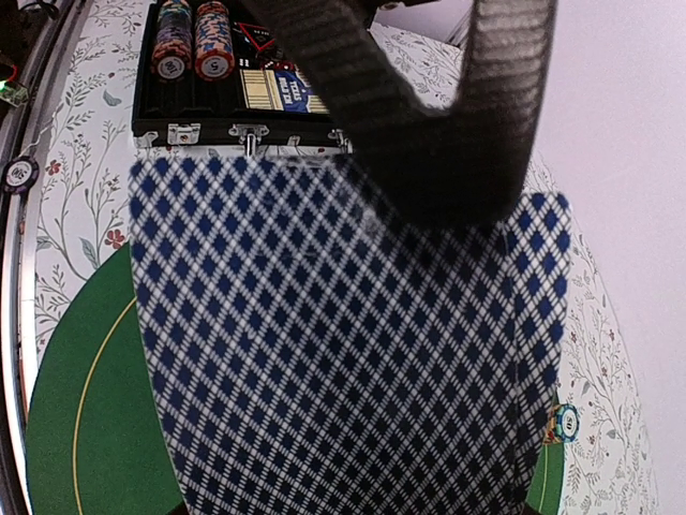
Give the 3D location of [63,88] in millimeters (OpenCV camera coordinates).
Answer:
(-273, -162, 256)

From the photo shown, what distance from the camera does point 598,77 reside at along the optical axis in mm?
447

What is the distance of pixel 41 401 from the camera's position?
6.44 inches

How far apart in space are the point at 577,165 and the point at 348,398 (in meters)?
0.631

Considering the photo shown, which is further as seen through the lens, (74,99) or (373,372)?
(74,99)

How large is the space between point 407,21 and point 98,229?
662 mm

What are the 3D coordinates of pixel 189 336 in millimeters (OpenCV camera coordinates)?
(-22, 11, 47)

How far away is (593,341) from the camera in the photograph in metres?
0.420

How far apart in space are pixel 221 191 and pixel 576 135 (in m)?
0.644

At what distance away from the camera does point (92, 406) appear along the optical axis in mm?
180

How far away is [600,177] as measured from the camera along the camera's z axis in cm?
48.1

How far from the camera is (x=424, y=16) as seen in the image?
611 mm

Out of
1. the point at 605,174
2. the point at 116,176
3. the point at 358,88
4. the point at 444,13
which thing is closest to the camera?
the point at 358,88

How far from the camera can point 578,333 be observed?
0.409 m

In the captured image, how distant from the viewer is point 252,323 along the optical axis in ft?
0.162

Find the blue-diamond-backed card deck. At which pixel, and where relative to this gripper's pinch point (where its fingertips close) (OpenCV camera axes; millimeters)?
(343, 343), offset (-2, -39, -41)

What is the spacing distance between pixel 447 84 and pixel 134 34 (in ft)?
1.517

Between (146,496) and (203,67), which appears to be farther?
(203,67)
